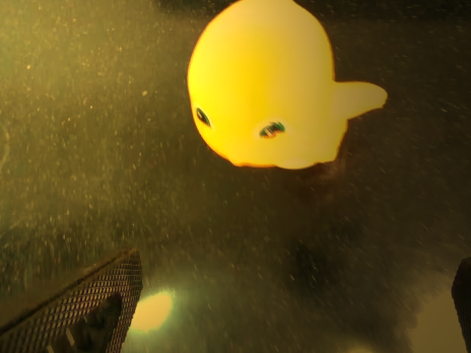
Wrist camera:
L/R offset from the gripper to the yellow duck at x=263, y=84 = 10mm to the left
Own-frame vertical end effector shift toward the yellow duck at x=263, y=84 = Up
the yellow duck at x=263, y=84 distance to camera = 122mm
